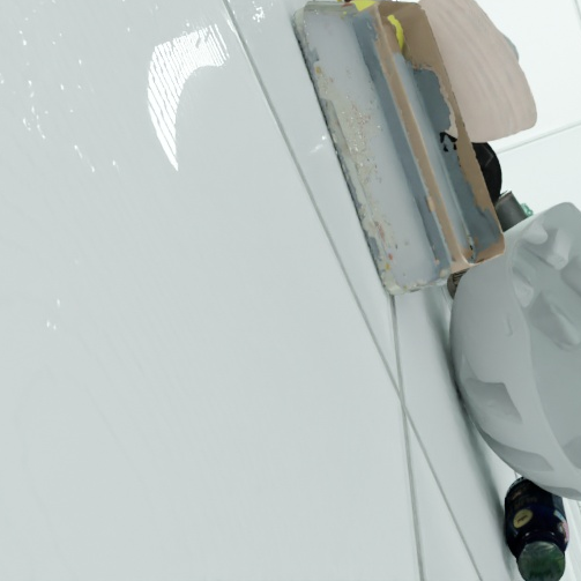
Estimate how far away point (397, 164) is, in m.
0.765
